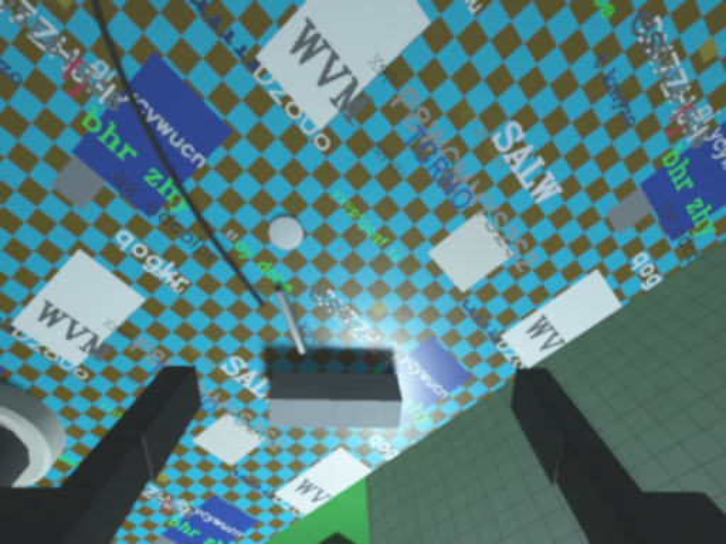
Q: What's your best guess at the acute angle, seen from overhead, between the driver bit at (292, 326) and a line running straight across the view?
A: About 76°
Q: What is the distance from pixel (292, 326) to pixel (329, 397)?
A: About 5.5 cm
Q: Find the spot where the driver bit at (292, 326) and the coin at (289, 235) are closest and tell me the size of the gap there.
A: About 2.8 cm
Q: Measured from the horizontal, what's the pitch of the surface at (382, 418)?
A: About 0°
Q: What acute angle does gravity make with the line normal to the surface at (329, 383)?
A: About 90°
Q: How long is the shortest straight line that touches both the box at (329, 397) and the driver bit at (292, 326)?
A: About 2.0 cm
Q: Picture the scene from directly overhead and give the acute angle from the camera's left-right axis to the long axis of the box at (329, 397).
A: About 4°
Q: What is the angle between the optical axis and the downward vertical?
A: About 24°
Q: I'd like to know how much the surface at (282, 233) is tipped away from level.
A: About 0°
